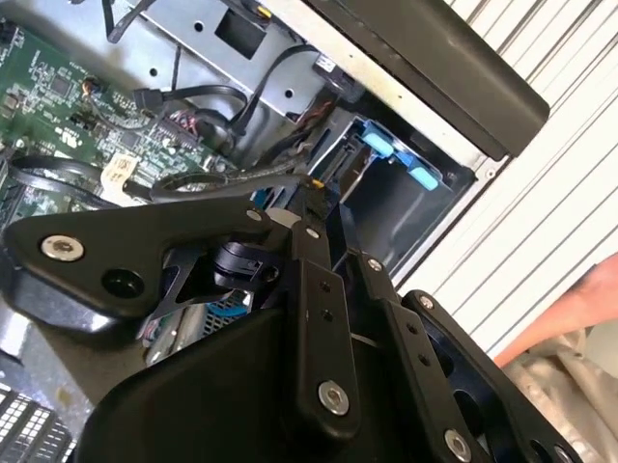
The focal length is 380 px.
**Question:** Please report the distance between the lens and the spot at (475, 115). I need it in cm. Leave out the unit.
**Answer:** 17

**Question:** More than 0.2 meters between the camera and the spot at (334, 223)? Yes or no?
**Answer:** no

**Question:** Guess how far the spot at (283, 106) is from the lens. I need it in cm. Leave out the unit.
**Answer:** 23

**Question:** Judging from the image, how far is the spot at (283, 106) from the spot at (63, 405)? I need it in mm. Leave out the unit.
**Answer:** 202

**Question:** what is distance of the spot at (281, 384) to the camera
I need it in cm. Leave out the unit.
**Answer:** 7

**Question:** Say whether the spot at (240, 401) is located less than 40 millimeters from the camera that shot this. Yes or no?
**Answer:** no

